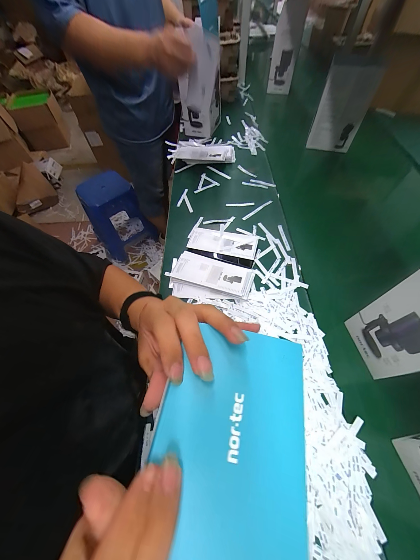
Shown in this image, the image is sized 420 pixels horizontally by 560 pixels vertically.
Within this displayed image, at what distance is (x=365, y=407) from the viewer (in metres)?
0.440

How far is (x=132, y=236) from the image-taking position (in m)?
1.691

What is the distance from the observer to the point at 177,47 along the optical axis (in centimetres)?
48.5

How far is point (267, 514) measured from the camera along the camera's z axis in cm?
13.2

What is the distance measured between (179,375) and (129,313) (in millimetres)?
181

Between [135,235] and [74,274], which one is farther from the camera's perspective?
[135,235]

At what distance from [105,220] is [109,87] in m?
0.664

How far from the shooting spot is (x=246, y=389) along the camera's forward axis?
0.167 metres

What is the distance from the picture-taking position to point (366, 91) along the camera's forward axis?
679mm

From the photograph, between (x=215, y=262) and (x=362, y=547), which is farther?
(x=215, y=262)

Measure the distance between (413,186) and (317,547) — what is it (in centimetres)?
144.2

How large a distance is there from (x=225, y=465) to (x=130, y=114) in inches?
41.50

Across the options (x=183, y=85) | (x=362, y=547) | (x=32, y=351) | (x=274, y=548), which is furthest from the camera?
(x=183, y=85)

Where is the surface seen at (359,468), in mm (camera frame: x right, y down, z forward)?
(229, 288, 317)

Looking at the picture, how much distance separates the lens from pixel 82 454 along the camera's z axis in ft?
0.729

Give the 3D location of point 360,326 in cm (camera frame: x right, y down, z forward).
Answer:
(29.1, 9.1, 40.3)

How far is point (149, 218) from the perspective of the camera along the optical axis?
136.4cm

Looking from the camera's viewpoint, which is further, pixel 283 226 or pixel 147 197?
pixel 147 197

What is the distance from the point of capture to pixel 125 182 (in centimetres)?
128.2

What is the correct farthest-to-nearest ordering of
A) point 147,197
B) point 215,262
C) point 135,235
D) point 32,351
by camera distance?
point 135,235, point 147,197, point 215,262, point 32,351

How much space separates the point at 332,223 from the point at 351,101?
2.508 ft

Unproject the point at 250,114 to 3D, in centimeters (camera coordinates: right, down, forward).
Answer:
(18.6, -76.9, 96.7)

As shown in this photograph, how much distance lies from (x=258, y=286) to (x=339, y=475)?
345mm
